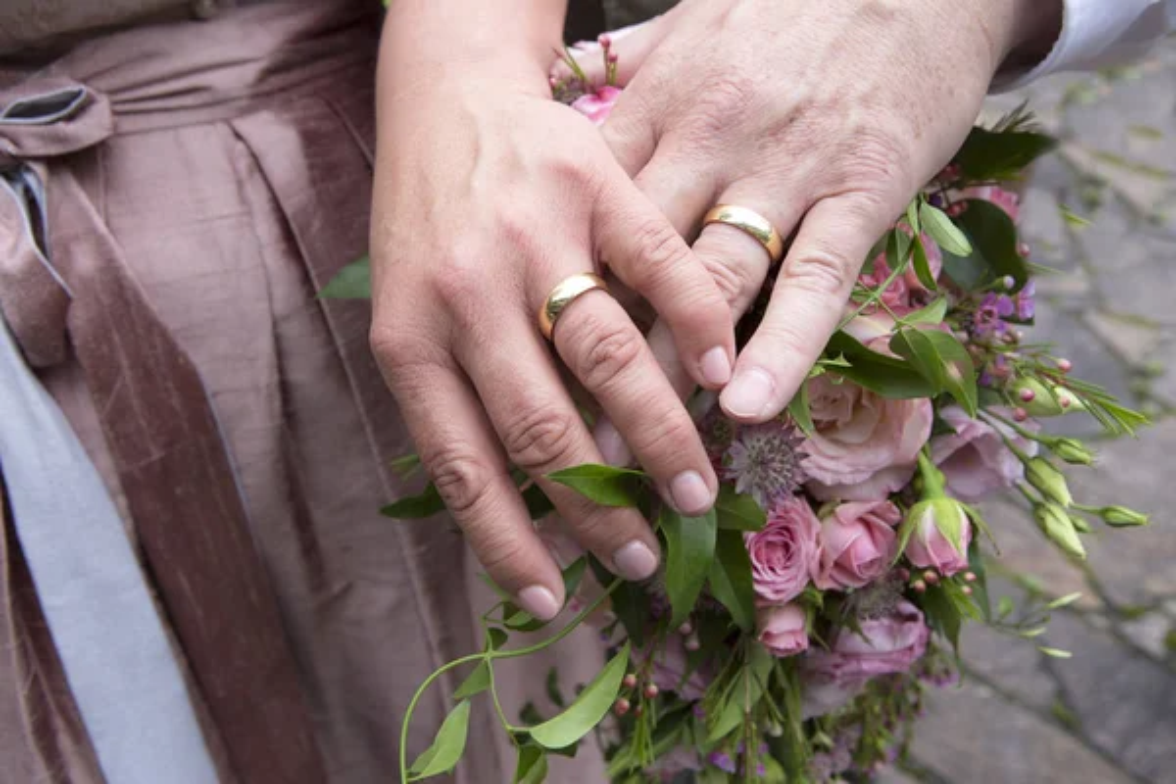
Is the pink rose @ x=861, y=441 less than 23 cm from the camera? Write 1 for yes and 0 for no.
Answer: 0
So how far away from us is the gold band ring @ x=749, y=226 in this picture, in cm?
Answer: around 49.9 cm
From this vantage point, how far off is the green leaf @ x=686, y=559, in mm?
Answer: around 492 mm
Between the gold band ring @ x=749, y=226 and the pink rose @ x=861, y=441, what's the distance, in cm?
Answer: around 7.9 cm
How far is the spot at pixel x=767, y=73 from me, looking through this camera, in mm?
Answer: around 513 mm
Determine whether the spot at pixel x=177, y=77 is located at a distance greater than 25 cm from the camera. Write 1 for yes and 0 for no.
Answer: 1
